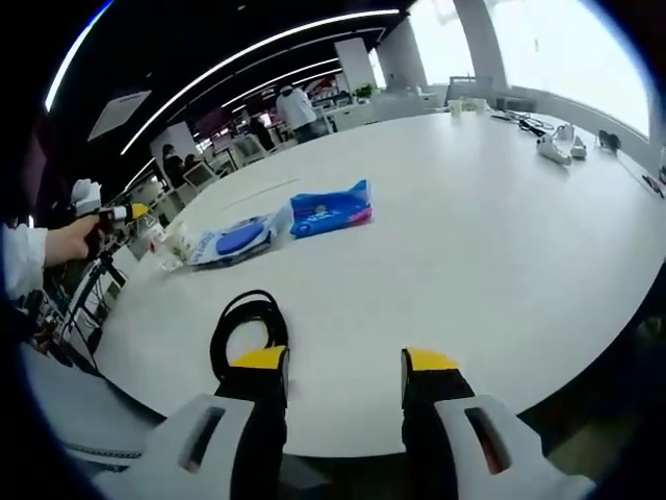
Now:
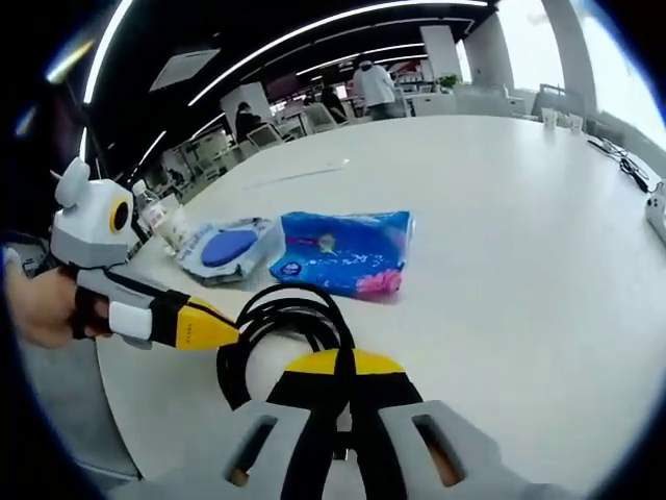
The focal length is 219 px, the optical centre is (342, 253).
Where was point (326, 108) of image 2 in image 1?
[256, 137]
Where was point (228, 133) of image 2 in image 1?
[160, 179]
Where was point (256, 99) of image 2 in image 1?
[184, 139]
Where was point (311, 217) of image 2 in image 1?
[309, 196]
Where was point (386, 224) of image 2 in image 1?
[354, 189]
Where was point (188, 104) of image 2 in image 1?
[121, 153]
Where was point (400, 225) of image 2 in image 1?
[362, 188]
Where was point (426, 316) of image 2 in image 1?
[389, 221]
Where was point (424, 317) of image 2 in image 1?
[388, 222]
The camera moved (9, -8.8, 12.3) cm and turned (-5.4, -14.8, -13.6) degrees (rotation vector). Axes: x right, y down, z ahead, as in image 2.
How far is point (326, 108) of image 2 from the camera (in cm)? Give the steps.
In image 1: (256, 137)
Lens distortion: too large to triangulate
Depth ~ 222.2 cm
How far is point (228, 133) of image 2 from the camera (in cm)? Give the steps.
In image 1: (160, 179)
Lens distortion: too large to triangulate
Depth ~ 478.1 cm
